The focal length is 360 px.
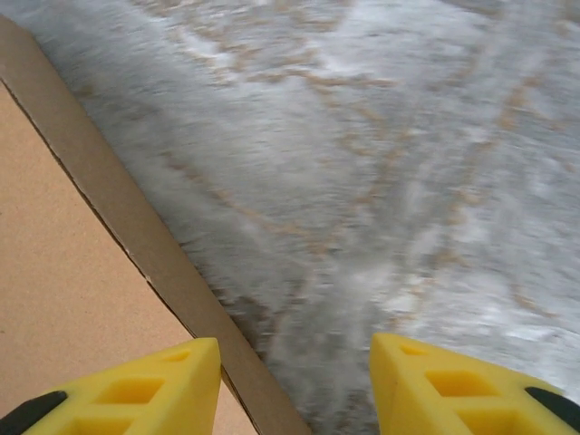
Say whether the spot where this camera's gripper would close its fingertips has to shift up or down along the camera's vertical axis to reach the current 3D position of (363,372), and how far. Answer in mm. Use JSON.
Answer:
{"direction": "down", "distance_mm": 22}

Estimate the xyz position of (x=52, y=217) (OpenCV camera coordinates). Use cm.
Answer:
(-9.5, 0.0, 14.0)

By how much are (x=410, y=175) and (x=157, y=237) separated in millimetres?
91

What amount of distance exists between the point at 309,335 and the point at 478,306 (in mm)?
61

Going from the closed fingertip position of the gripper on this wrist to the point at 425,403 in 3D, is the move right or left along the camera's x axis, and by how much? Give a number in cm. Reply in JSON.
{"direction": "right", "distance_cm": 2.2}

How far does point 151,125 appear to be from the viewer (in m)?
0.14

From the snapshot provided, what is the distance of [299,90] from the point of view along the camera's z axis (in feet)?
0.42

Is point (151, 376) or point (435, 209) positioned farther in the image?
point (435, 209)

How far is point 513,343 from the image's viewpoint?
0.12 metres

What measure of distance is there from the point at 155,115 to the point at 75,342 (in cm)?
9.8

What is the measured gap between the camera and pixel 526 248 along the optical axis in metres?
0.12

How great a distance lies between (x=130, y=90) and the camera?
14.3 centimetres

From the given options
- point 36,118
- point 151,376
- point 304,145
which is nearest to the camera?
point 151,376

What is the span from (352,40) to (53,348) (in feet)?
0.56

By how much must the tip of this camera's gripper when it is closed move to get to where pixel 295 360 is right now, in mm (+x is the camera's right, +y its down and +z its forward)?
(1, 19, 43)

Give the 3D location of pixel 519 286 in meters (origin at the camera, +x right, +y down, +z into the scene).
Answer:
(0.077, 0.023, 0.118)

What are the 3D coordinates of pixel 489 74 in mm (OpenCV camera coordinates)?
(66, -47, 116)

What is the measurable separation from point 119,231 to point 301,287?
0.217 feet

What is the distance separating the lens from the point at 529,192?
0.12 metres

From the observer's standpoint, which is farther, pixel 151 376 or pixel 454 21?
pixel 454 21

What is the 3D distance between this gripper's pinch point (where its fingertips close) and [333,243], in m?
0.05

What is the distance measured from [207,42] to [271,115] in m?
0.04

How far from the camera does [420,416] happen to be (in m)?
0.06

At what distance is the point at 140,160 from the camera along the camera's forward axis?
0.474 ft

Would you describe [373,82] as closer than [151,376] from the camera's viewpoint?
No

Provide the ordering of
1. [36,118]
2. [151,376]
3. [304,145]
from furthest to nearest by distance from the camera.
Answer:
[304,145], [36,118], [151,376]

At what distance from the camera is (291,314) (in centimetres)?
13.5
